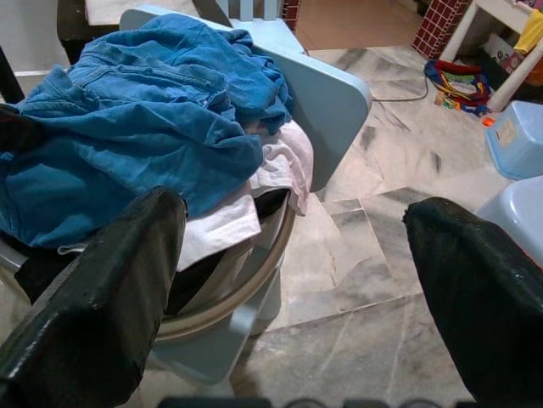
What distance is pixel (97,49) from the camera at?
About 31.5cm.
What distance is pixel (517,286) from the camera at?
About 6.0cm.
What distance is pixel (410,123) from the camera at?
About 146.7cm.
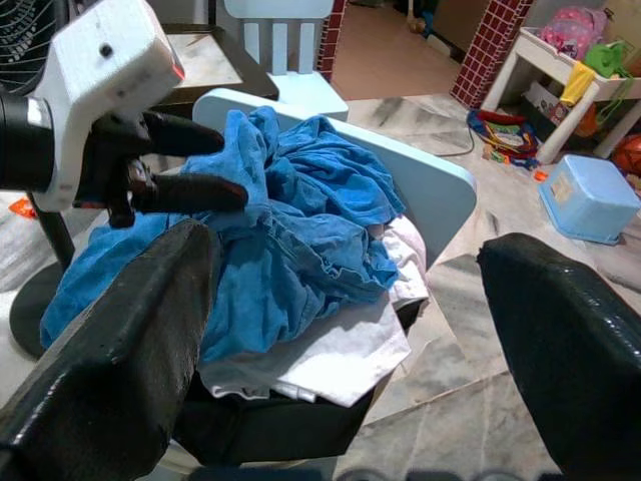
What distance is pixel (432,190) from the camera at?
About 49.6cm.
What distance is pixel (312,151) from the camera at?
About 42.7cm.
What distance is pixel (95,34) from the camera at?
About 18.2cm.
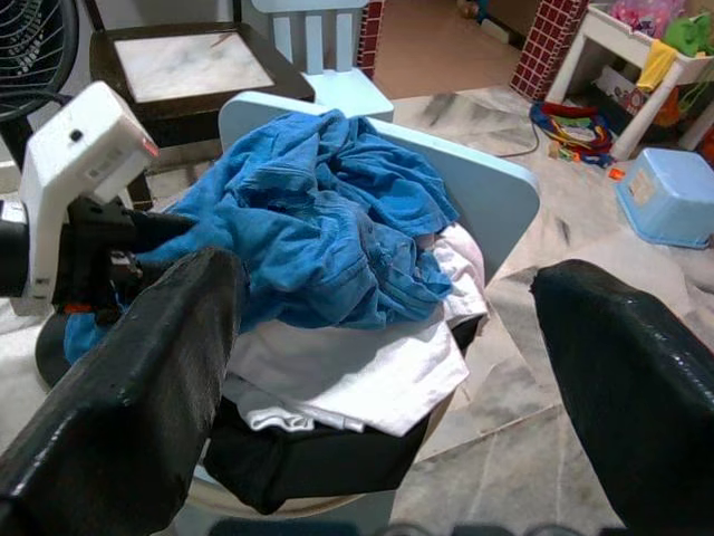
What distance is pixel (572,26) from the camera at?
About 172.2cm.
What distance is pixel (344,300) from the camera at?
About 31.2cm.
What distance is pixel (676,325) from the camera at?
About 7.0cm.
